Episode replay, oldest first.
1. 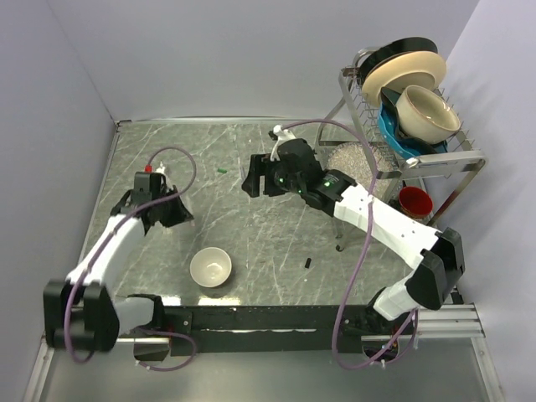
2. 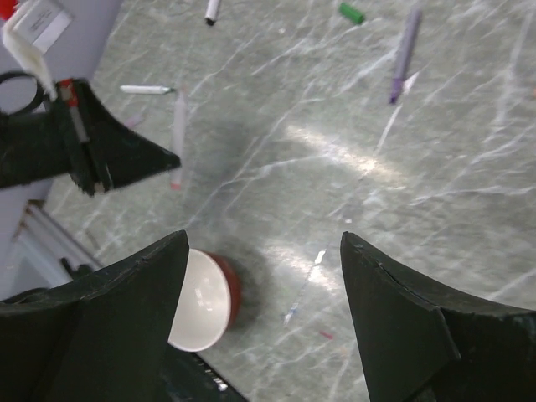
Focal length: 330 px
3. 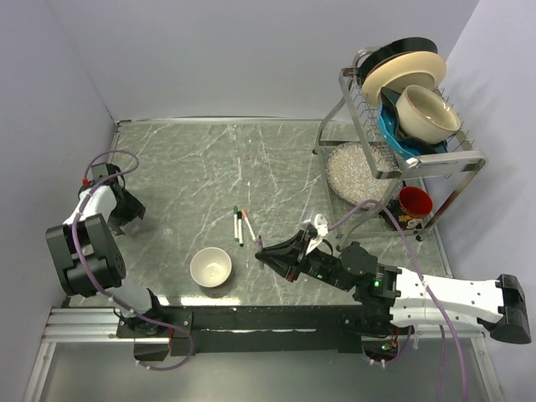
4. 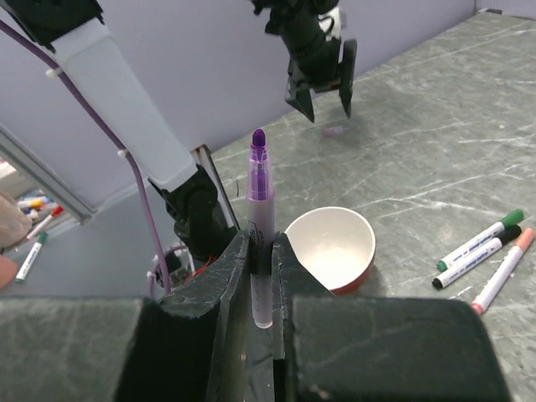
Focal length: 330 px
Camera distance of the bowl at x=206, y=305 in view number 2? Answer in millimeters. 423
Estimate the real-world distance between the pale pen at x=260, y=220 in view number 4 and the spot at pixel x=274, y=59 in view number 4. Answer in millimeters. 633
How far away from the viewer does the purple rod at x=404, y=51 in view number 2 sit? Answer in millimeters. 346
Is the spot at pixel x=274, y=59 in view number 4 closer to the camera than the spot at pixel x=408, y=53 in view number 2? No.
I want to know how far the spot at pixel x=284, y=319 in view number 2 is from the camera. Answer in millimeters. 391
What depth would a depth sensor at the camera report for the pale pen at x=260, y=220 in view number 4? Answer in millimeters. 125
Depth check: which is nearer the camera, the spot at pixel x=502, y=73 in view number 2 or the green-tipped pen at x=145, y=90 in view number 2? spot at pixel x=502, y=73 in view number 2
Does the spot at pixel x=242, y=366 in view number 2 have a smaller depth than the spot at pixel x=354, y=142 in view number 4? Yes.
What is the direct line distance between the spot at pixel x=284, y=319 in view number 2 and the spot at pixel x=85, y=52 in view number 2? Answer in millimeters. 562
